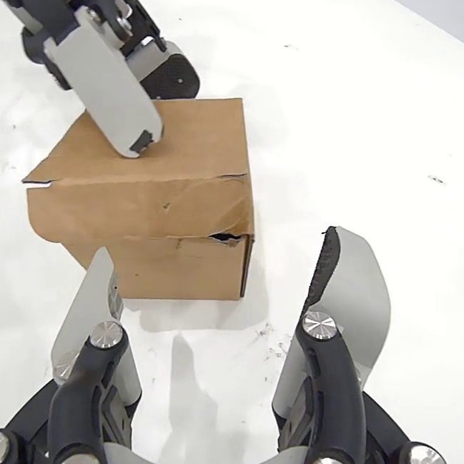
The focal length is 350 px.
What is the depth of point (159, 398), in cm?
18.9
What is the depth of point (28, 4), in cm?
12.2
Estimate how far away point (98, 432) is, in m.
0.069
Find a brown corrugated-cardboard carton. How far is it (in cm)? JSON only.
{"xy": [171, 215], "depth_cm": 13.3}
